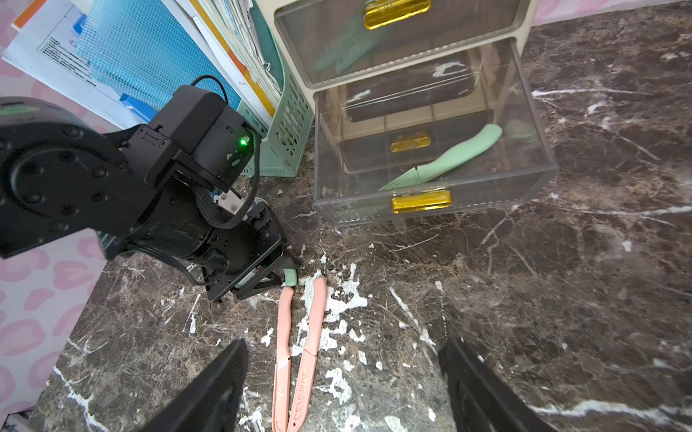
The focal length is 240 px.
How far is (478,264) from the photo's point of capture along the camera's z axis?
28.7cm

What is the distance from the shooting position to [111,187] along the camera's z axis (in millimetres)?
144

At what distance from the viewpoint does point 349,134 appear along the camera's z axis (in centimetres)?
30.8

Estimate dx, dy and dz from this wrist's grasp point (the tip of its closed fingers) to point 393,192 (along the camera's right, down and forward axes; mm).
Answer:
(42, -70, 107)

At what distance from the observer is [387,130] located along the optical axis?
293mm

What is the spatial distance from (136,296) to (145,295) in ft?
0.070

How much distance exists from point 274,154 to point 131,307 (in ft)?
1.192

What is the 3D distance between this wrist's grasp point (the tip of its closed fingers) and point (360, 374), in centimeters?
22.2

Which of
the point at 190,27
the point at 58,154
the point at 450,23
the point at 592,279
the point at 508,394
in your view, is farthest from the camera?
the point at 190,27

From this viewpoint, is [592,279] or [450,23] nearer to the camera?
[450,23]

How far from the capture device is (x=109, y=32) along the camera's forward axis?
283 mm

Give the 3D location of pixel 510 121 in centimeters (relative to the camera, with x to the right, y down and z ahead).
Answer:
(15.2, -8.1, 22.0)

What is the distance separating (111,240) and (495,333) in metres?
0.355

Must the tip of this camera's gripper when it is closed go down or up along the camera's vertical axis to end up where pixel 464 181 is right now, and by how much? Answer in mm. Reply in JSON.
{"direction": "up", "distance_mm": 75}

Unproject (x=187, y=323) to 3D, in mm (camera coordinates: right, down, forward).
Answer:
(-243, 156, 378)

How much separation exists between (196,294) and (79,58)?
38.0 cm

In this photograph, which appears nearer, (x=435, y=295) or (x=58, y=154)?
(x=58, y=154)

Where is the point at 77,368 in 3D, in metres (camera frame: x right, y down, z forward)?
(-0.453, 0.242, 0.412)

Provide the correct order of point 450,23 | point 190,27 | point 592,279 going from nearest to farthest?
point 450,23 < point 592,279 < point 190,27

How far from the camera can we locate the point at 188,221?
20.0 cm

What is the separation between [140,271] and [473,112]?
59.3 cm

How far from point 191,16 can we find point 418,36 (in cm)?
27.2

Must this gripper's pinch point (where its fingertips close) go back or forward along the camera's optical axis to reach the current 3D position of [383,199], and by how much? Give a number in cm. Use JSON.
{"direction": "forward", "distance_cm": 11.6}

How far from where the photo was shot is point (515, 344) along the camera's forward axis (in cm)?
24.9

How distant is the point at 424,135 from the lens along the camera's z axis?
28.0cm

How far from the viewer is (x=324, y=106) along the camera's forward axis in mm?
264

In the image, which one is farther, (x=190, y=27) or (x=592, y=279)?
(x=190, y=27)
